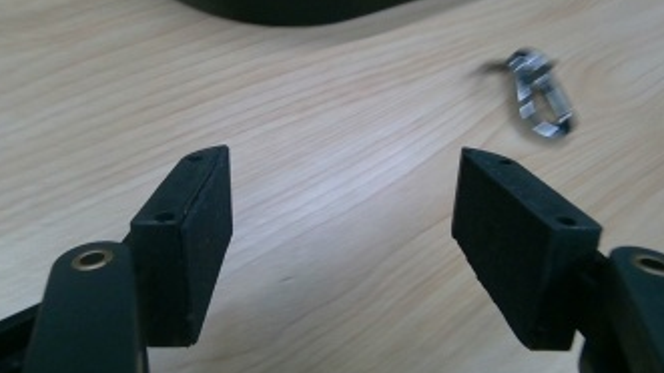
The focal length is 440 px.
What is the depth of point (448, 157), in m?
0.163
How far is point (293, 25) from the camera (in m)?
0.198
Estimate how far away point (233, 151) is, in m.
0.152
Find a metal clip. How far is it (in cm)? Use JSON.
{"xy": [528, 63], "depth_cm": 19.1}
